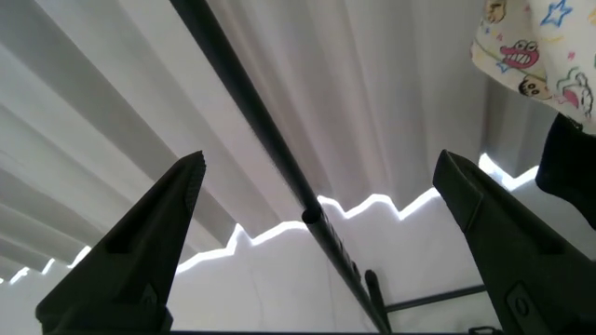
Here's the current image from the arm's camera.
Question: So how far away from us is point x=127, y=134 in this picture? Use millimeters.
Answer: 875 millimeters

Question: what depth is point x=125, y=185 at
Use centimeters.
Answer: 105.2 centimeters

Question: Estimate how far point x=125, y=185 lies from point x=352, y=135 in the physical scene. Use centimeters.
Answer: 79.8 centimeters

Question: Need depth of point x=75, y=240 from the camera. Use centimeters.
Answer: 139.6 centimeters

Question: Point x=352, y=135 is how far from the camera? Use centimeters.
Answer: 92.1 centimeters

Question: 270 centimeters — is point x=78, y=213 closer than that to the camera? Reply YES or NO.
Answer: YES

